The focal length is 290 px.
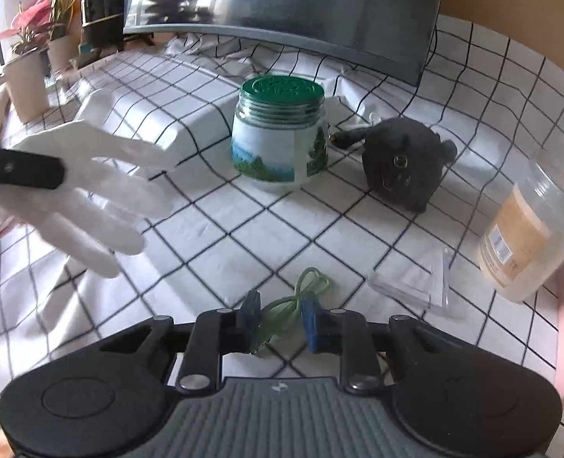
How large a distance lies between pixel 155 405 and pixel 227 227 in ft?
0.568

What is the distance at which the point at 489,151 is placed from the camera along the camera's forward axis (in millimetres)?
248

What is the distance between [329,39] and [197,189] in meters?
0.214

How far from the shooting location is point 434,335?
2.88 inches

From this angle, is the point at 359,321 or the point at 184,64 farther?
the point at 184,64

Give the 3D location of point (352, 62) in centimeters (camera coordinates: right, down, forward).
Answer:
(7.4, -17.4, 25.9)

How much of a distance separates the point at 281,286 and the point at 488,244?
16.7 cm

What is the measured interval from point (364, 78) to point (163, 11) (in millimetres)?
427

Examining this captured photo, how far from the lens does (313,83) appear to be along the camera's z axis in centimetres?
21.1

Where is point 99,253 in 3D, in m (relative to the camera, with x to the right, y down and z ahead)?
(-0.110, 0.014, 0.148)

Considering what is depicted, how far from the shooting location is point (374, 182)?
0.222 m

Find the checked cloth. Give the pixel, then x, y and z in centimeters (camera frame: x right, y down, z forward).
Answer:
[238,239], at (-3.2, 0.8, 20.7)

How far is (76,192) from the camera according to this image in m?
0.139

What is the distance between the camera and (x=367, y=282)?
7.22 inches

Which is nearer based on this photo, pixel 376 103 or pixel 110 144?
pixel 110 144

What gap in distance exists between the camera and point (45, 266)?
17.4 cm

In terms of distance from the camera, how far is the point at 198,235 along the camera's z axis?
207 millimetres
